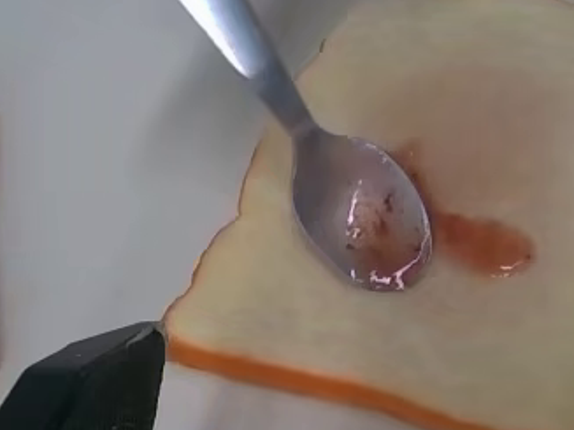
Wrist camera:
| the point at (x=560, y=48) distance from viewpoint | 199 mm |
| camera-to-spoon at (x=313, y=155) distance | 184 mm |
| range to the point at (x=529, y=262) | 163 mm |
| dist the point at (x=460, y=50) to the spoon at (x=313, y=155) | 62 mm |
